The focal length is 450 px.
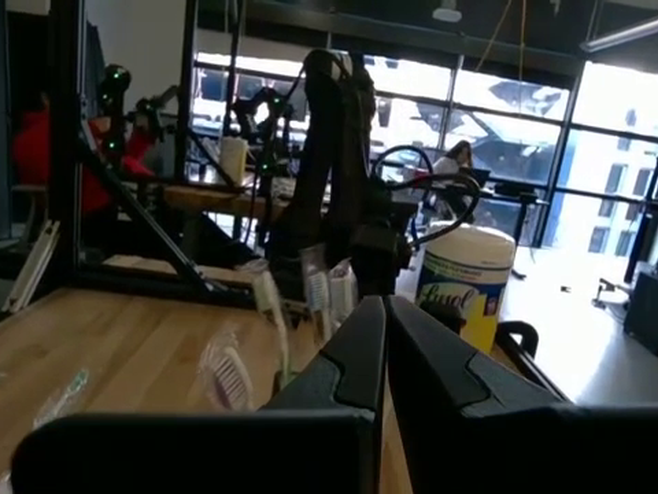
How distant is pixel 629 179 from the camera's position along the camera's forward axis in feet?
14.582

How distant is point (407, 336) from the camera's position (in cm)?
8.5

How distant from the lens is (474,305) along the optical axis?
0.505 m

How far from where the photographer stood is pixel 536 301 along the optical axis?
3.489 meters

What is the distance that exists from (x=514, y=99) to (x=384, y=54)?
1.381 metres

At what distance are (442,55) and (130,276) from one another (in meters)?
4.294

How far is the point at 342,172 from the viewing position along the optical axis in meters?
0.571

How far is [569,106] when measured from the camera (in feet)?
14.195

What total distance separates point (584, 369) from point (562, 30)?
336.5 centimetres

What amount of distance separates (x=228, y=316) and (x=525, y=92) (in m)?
4.529

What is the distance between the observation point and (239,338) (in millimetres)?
640

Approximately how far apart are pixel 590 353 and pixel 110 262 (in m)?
2.794

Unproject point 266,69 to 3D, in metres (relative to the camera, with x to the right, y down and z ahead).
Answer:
(-0.612, -1.754, 4.419)

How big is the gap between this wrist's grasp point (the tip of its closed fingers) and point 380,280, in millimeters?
298

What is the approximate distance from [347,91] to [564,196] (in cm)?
465.5

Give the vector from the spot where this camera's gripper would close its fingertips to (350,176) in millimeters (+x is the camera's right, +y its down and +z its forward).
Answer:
(11, -105, 445)

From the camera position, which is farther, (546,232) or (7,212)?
(546,232)

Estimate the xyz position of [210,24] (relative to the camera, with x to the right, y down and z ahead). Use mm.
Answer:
(-969, -1827, 3675)

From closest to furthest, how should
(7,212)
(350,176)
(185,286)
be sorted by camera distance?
(350,176) → (185,286) → (7,212)

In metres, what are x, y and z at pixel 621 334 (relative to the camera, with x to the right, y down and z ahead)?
(2.070, 0.616, 3.044)

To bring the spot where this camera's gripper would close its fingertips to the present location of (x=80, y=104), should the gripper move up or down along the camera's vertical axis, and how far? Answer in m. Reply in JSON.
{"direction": "up", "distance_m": 0.224}

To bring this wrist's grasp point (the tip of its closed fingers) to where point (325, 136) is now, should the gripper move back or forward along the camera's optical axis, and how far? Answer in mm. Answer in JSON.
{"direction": "forward", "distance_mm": 525}

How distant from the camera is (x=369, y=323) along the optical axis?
0.089 meters

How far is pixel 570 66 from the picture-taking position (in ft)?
13.926

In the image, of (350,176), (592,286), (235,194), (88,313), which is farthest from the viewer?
(592,286)

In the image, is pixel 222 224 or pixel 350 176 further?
pixel 222 224

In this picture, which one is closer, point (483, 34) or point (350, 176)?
point (350, 176)
